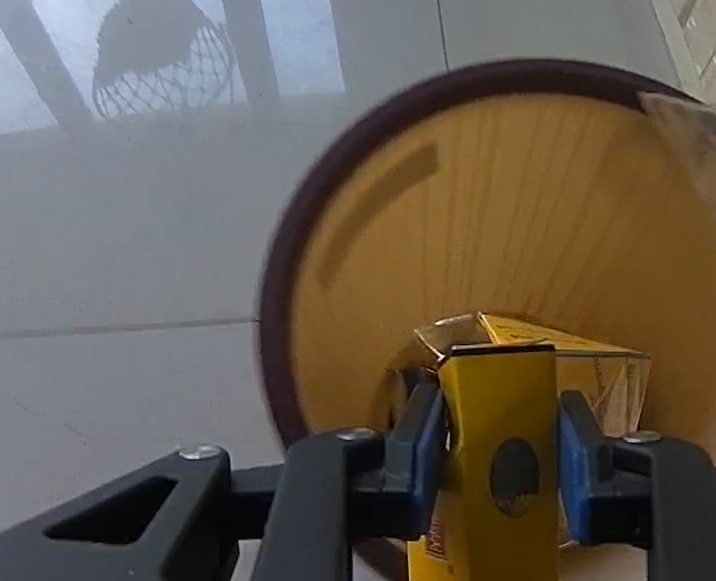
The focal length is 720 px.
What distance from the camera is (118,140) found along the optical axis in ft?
2.055

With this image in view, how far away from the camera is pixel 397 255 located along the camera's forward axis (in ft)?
1.308

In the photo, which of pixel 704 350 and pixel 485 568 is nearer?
pixel 485 568

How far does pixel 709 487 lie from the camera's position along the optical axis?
0.268 feet

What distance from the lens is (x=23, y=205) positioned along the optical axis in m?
0.607

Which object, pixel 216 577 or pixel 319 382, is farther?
pixel 319 382

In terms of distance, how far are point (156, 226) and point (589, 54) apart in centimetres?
42.8

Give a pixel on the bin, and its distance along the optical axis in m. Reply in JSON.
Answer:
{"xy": [311, 230], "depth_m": 0.294}

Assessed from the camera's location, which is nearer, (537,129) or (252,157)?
(537,129)

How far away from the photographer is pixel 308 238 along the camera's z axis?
11.56 inches

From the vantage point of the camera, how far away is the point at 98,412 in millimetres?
531

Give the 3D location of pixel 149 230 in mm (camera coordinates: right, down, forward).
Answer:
(-178, -48, 589)

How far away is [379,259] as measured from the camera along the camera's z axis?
0.385 metres

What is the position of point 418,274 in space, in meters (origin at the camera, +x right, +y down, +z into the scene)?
(0.037, -0.010, 0.438)

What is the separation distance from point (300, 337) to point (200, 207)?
33.4cm

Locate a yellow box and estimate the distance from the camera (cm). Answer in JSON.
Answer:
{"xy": [498, 460], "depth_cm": 13.3}

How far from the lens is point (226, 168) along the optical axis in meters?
0.608

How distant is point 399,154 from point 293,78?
35.1 centimetres

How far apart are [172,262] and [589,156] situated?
356 millimetres
